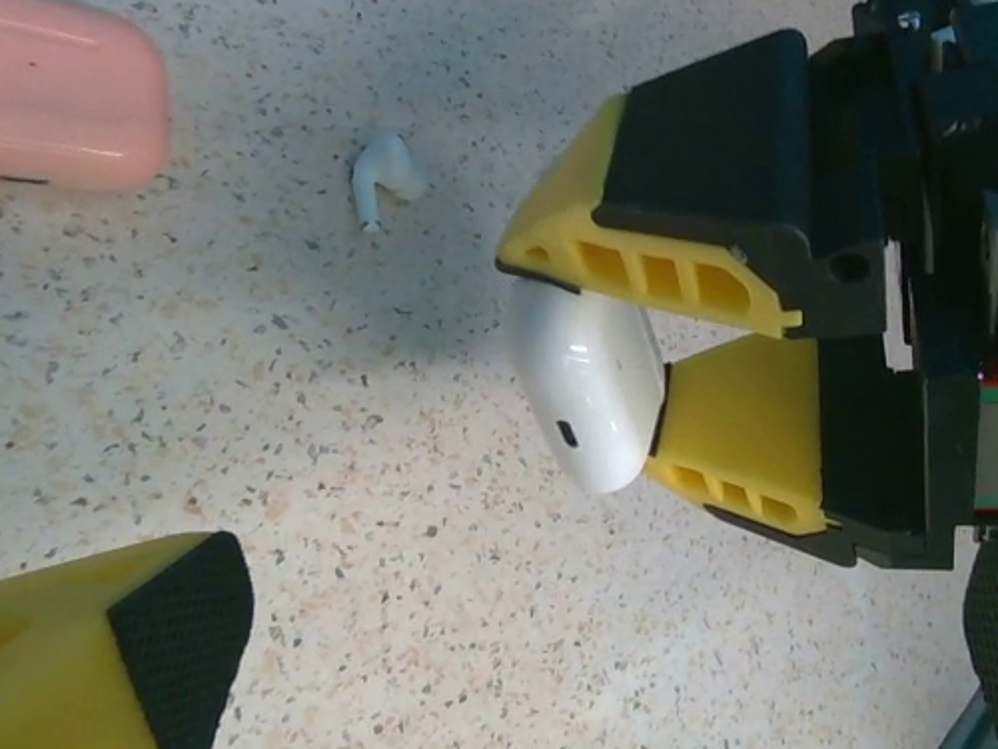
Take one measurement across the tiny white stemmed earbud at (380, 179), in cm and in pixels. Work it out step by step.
Real span ~ 2.4 cm
Edges: (353, 201), (412, 154)
Span in the image = sqrt((412 - 353)**2 + (201 - 154)**2) = 75 px
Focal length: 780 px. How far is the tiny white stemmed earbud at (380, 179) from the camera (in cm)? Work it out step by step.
Depth = focal length * real span / span in the image = 780 * 2.4 / 75 = 25.0 cm
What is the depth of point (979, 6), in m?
0.140
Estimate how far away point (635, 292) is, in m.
0.144
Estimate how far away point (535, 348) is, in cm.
15.5
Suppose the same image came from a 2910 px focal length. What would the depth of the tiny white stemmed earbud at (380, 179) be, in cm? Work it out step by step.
Depth = focal length * real span / span in the image = 2910 * 2.4 / 75 = 93.1 cm
